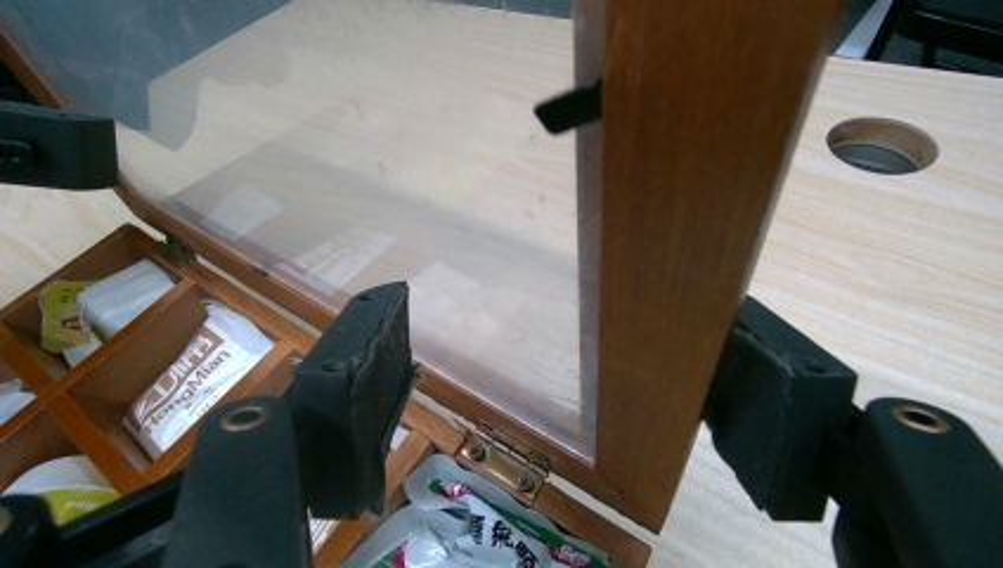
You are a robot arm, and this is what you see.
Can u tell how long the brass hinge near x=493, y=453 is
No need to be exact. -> 25 millimeters.
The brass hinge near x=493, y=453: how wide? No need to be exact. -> 11 millimeters.
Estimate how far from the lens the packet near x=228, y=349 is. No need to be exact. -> 200 millimeters.
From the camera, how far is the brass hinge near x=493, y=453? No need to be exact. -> 142 millimeters.
